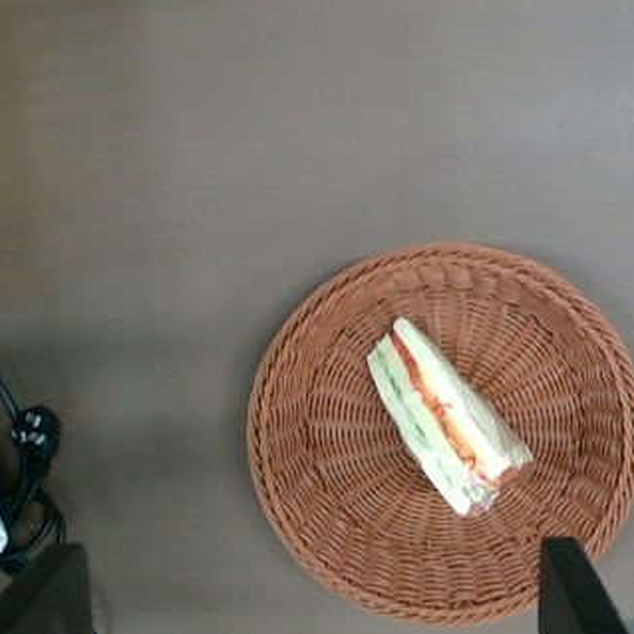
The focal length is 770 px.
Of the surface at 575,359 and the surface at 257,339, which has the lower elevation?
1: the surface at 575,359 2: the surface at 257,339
2
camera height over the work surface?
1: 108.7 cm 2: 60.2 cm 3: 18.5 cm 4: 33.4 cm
2
